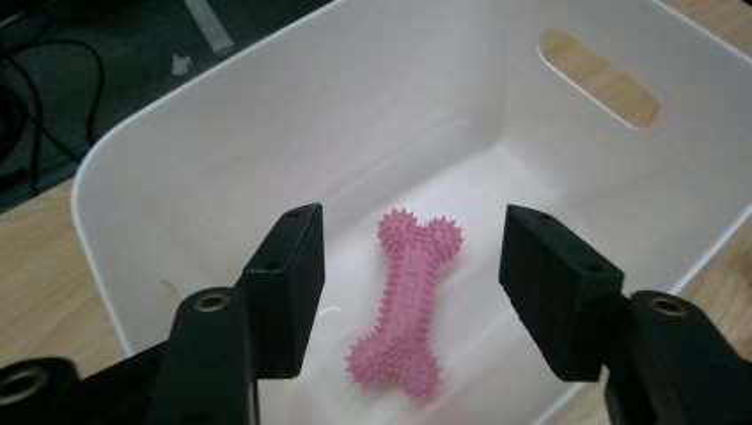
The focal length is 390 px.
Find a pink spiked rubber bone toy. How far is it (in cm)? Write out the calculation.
Pixel: (391, 351)
Edges: (392, 373), (423, 227)
Span in pixels = sqrt((423 - 392)^2 + (373 - 227)^2) = 149 px
True span: about 9.2 cm
Depth = focal length * true span / span in pixels = 390 * 9.2 / 149 = 24.1 cm
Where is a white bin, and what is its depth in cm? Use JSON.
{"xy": [398, 107], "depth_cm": 27.5}
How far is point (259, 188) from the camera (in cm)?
24.3
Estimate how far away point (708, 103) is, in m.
0.179
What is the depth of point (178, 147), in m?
0.186
